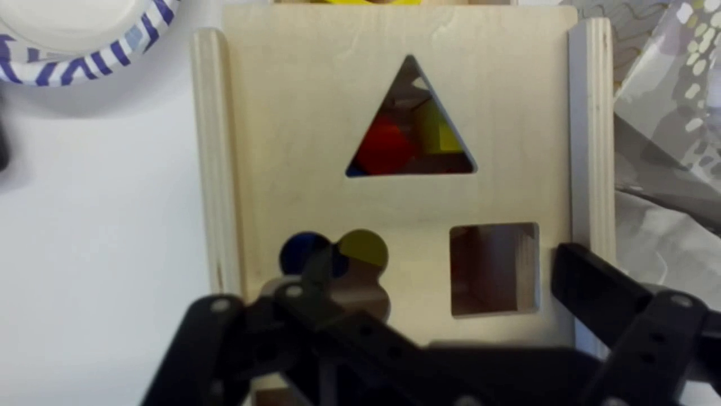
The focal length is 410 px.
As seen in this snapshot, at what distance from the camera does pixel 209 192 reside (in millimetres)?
128

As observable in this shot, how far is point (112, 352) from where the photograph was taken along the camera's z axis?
259 mm

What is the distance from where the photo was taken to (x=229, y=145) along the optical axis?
128 mm

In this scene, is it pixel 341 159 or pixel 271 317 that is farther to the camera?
pixel 341 159

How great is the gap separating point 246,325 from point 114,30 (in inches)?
8.72

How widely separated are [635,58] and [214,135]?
0.567 ft

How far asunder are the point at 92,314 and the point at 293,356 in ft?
0.675

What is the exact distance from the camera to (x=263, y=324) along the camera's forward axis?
0.364 feet

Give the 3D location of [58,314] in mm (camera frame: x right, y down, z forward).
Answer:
(-187, 68, 254)

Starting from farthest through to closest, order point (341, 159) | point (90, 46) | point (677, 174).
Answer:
point (90, 46), point (677, 174), point (341, 159)

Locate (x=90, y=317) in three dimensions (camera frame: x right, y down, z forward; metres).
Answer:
(-0.169, 0.070, 0.256)

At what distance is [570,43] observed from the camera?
144 mm

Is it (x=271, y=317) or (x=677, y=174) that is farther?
(x=677, y=174)

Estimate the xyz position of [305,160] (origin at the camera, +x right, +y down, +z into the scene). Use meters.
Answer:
(-0.019, -0.014, 0.136)

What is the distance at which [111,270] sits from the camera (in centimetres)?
25.6

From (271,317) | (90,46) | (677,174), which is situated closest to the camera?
(271,317)

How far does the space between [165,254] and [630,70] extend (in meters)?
0.266

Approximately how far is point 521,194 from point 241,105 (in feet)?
0.330

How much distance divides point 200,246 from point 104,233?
0.187 feet

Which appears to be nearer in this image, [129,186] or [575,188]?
[575,188]

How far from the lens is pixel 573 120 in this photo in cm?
14.6

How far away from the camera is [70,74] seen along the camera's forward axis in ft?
0.697

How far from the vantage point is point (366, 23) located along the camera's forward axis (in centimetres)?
13.5
